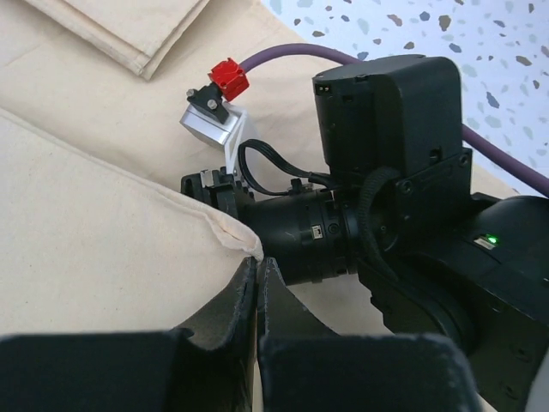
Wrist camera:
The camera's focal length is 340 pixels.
Q: What's farther from the viewpoint: pixel 204,196 or pixel 374,237?
A: Pixel 204,196
Q: what is distance of pixel 45,69 to the camera
(Unit: inches) Round it.
A: ~11 inches
Q: How far from pixel 406,301 is pixel 191,210? (Unit: inches) Round it.
A: ~5 inches
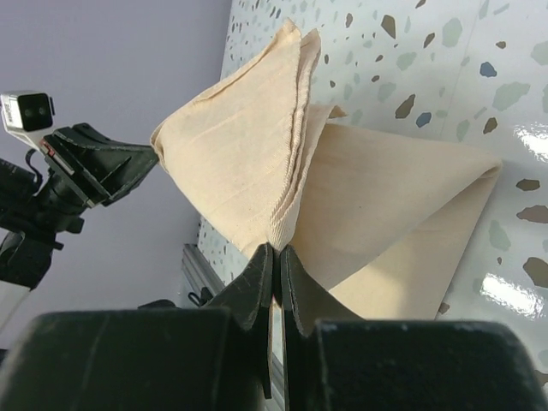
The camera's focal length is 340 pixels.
Q: What's farther from the viewpoint: pixel 26,104 or pixel 205,282?
A: Pixel 205,282
Q: what is distance of pixel 437,167 to the camera
(Unit: inches) Round it.
A: ~9 inches
Q: How far from pixel 144,170 is pixel 437,167? (Unit: inches) Round it.
A: ~12 inches
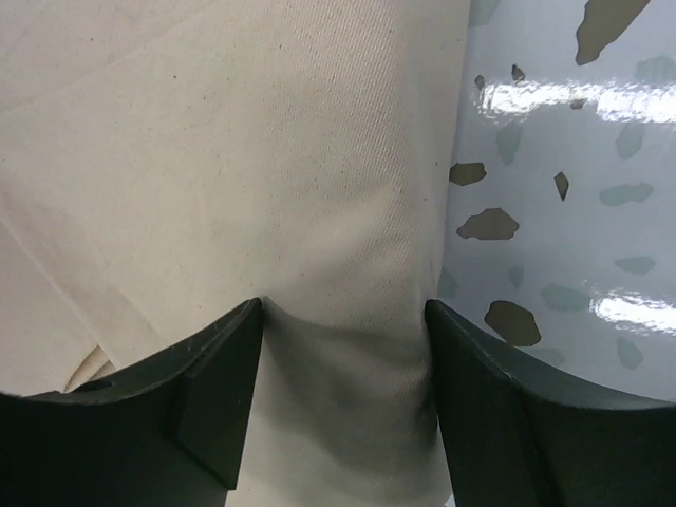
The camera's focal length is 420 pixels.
Q: What's farther from the viewpoint: pixel 575,325 or pixel 52,97?
A: Pixel 52,97
Q: what is distance of pixel 561,231 to the camera
(Unit: inches) Round it.
A: ~5 inches
Q: How far from pixel 421,115 is pixel 220,436? (Unit: inches) Round it.
A: ~4 inches
